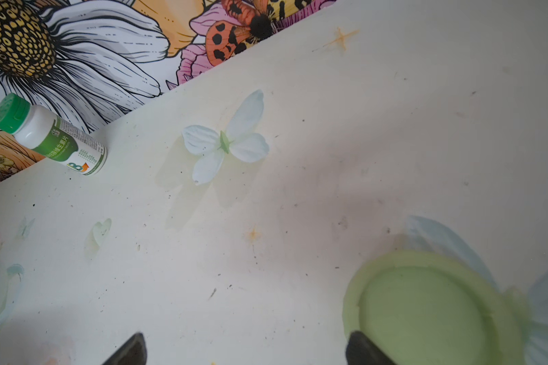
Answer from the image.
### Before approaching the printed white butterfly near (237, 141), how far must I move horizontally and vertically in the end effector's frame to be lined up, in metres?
Left: 0.012 metres, up: 0.043 metres

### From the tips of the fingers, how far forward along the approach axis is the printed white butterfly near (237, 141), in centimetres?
18.4 centimetres

